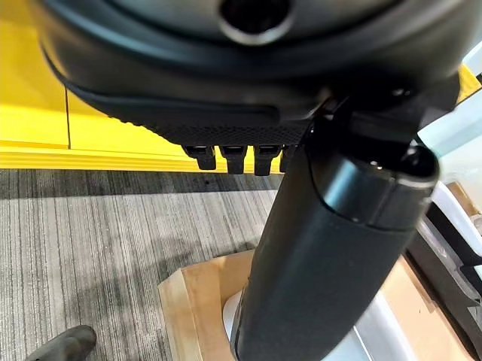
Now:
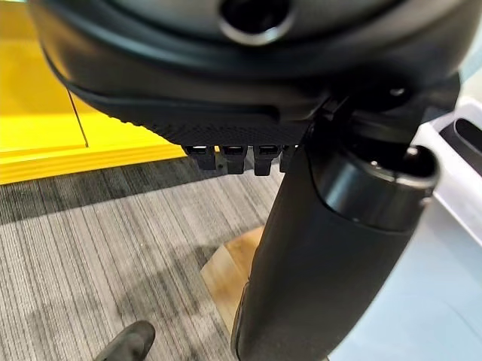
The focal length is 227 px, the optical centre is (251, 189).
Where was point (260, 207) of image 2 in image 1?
[237, 230]
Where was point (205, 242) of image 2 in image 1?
[171, 256]
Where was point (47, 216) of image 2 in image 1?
[19, 200]
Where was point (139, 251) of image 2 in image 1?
[102, 253]
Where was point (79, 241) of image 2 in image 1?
[44, 232]
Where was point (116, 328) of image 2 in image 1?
[58, 328]
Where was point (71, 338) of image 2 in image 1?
[10, 330]
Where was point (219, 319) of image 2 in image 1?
[165, 338]
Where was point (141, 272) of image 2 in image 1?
[98, 275]
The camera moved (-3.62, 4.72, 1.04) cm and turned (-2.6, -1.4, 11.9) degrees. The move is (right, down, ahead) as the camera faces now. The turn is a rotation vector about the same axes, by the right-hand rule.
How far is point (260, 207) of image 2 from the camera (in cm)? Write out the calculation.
In image 1: (237, 230)
Lens distortion: small
With the camera's turn undone = (237, 230) rotated by (2.6, 1.4, -11.9) degrees = (250, 221)
Shift in y = 221 − 207 = 14 px
Pixels from centre = 221 − 189 = 32 px
Depth = (focal length × move down − pixels from centre × move ahead) ÷ shift = (227 × 4.72 − 32 × 1.04) ÷ 14 = (1071.44 − 33.28) ÷ 14 = 1038.16 ÷ 14 = 74.2 cm
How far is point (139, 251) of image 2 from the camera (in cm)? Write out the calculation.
In image 1: (102, 253)
Lens distortion: small
With the camera's turn undone = (102, 253) rotated by (2.6, 1.4, -11.9) degrees = (127, 269)
Shift in y = 269 − 251 = 18 px
Pixels from centre = 269 − 189 = 80 px
Depth = (focal length × move down − pixels from centre × move ahead) ÷ shift = (227 × 4.72 − 80 × 1.04) ÷ 18 = (1071.44 − 83.2) ÷ 18 = 988.24 ÷ 18 = 54.9 cm
